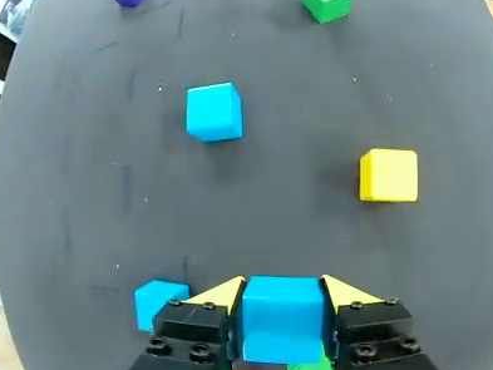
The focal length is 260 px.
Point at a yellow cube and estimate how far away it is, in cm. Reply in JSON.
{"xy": [388, 171], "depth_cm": 14.7}
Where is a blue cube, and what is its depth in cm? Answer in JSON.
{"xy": [212, 105], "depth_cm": 15.6}
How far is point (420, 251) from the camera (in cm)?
16.9
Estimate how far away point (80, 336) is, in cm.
17.2
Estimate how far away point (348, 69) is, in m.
0.186
